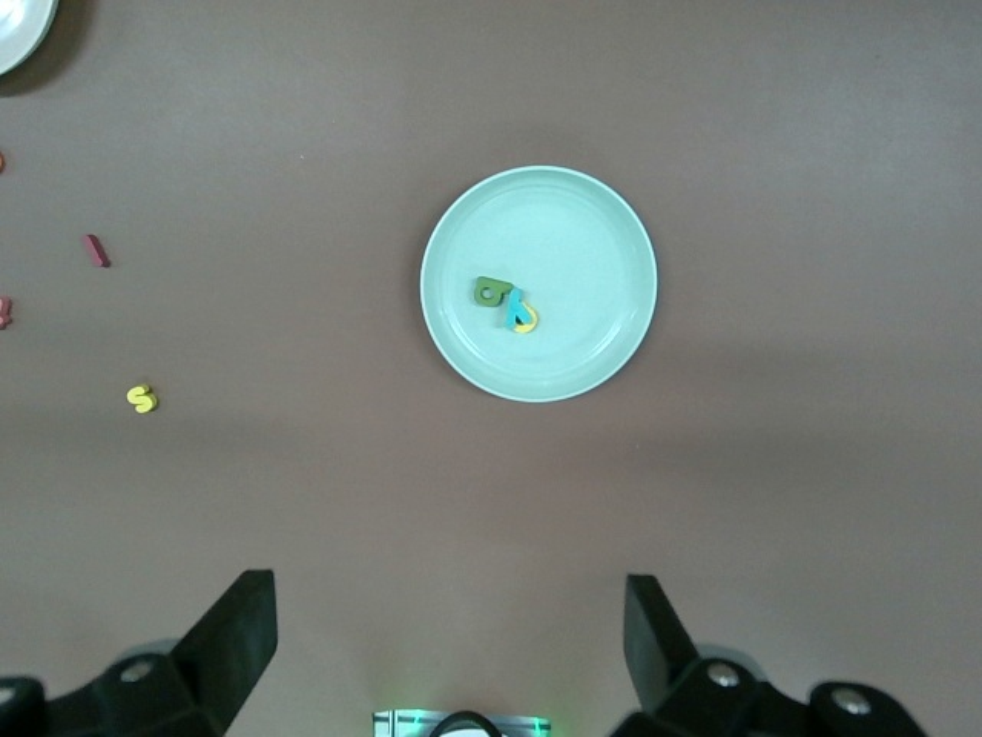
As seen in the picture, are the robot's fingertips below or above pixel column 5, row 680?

Above.

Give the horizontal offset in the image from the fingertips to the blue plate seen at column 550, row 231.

Right: 6.1 cm.

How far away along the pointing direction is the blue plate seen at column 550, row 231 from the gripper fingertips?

36.0 cm.

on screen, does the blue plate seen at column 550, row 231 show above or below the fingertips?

Above.

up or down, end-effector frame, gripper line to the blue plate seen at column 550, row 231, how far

Up: 13.8 cm.

